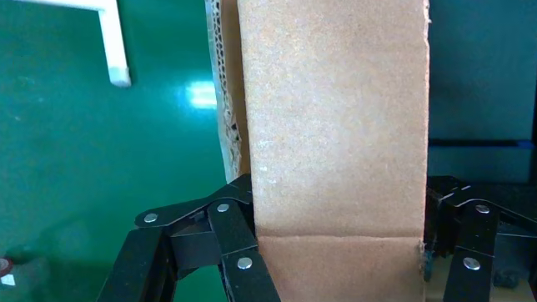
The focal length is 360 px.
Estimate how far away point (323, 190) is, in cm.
11.8
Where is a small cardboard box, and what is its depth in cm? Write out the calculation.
Location: (334, 103)
Edge pixels: (248, 131), (427, 131)
Apparent size = 427 − 248 = 179 px
Physical size ≈ 5.6 cm
Depth = focal length × physical size ÷ apparent size = 360 × 5.6 ÷ 179 = 11.3 cm
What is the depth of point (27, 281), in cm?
173.0
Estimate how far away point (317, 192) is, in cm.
11.9
